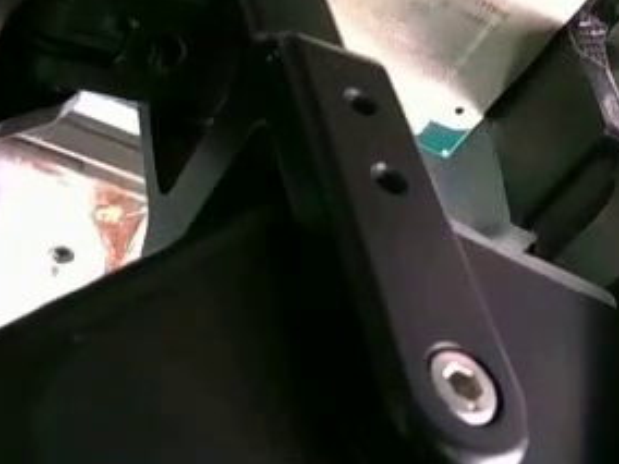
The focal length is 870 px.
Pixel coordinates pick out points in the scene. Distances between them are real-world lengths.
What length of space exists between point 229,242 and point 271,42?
27mm

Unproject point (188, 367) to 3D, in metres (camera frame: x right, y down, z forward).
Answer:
(-0.009, 0.011, 0.070)

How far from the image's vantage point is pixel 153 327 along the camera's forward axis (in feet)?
0.23

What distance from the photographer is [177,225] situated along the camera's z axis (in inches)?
4.32

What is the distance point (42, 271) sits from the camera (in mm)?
469

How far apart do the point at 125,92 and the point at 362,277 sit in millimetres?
55

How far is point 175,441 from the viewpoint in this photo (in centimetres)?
6.5

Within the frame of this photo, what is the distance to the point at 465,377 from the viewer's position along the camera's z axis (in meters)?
0.07

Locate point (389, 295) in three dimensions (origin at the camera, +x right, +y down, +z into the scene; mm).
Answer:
(7, 5, 73)

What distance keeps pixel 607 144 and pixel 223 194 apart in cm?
6.6

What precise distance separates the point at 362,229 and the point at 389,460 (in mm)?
20

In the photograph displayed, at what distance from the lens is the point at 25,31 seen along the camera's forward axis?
10.6 centimetres

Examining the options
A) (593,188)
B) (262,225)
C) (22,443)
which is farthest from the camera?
(593,188)

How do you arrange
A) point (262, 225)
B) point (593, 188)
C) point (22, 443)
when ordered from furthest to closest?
point (593, 188) → point (262, 225) → point (22, 443)

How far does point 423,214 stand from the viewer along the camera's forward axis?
83mm

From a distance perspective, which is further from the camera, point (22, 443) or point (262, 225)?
point (262, 225)

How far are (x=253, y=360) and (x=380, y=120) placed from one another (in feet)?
0.10

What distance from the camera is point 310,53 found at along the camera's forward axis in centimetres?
9.3

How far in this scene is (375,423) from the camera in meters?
0.07

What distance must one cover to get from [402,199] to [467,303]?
1.2 centimetres

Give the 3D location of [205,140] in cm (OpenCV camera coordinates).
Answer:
(-1.3, -1.1, 10.8)
